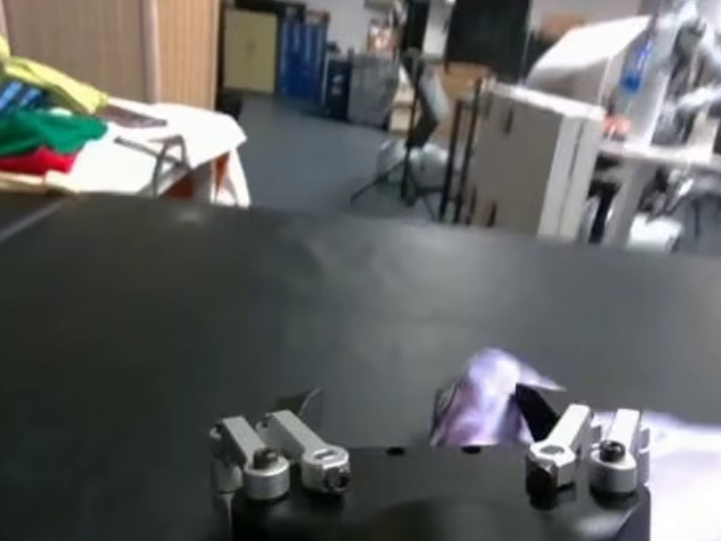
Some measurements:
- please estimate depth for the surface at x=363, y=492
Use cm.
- 15.4 cm.
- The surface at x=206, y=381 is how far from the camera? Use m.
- 0.301 m.
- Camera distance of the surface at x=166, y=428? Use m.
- 0.264 m.
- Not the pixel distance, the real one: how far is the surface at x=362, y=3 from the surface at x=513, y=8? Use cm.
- 547.6 cm.
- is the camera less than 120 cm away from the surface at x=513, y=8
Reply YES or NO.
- NO.
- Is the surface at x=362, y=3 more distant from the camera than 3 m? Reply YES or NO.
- YES.
